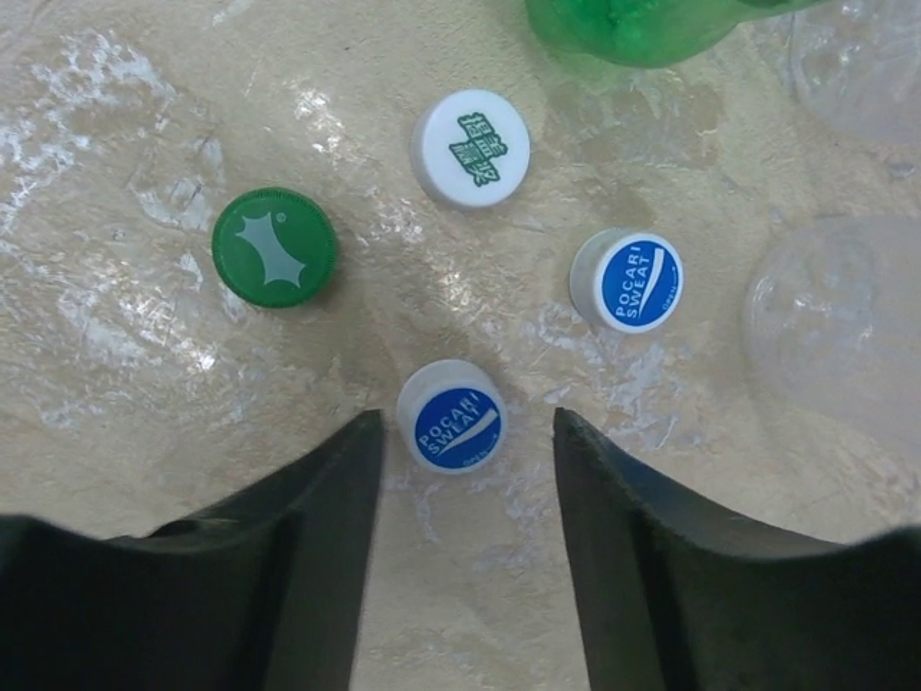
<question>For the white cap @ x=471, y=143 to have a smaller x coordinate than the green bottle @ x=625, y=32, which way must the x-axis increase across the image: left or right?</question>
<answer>right</answer>
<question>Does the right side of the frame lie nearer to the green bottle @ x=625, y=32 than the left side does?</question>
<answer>yes</answer>
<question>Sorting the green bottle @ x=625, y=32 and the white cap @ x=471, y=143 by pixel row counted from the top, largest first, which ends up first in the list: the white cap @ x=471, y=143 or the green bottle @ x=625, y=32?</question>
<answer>the white cap</answer>
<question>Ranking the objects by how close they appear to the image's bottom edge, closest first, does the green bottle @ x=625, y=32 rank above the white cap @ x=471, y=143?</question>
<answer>no</answer>
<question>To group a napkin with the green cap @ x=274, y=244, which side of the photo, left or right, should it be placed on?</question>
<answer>left</answer>
